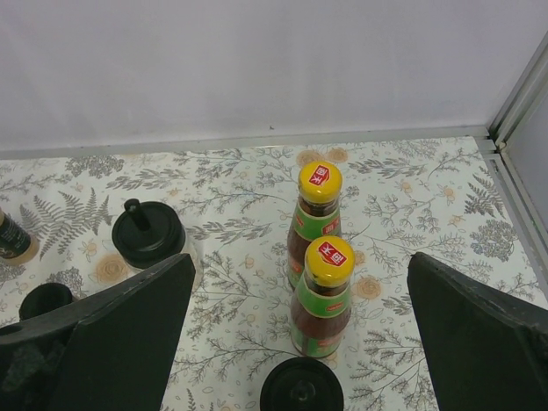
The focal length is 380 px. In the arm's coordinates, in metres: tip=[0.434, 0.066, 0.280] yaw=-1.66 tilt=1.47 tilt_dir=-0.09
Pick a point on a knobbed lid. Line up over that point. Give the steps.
Knobbed lid: at (300, 391)
Spot straight below the gripper: (297, 362)
Error right in the picture ≈ 0.003 m
Error up in the picture ≈ -0.022 m
Picture right, in the arm's axes = (cos(yaw), sin(yaw)) = (cos(-1.66), sin(-1.66)) = (-0.089, -0.996)
Picture up, in the arm's axes = (-sin(yaw), cos(yaw)) = (0.996, -0.089)
Move = error right * picture right + error up * picture up = 0.003 * (-0.089, -0.996) + (-0.022) * (0.996, -0.089) = (-0.022, -0.001) m
New position = tip + move = (0.434, 0.066) + (-0.022, -0.001) = (0.412, 0.065) m
Length of the move = sqrt((-0.022)^2 + (-0.001)^2) = 0.022 m
Lined up to begin with (within 0.02 m)? 0.022 >= 0.02, so no
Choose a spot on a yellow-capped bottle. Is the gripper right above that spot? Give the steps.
Yellow-capped bottle: at (316, 219)
Spot straight below the gripper: (297, 362)
Error right in the picture ≈ 0.014 m
Error up in the picture ≈ 0.099 m
Picture right, in the arm's axes = (cos(yaw), sin(yaw)) = (cos(-1.66), sin(-1.66)) = (-0.089, -0.996)
Picture up, in the arm's axes = (-sin(yaw), cos(yaw)) = (0.996, -0.089)
Move = error right * picture right + error up * picture up = 0.014 * (-0.089, -0.996) + 0.099 * (0.996, -0.089) = (0.097, -0.023) m
New position = tip + move = (0.434, 0.066) + (0.097, -0.023) = (0.531, 0.043) m
Length of the move = sqrt(0.097^2 + (-0.023)^2) = 0.100 m
Lined up (within 0.02 m)? 0.100 >= 0.02, so no
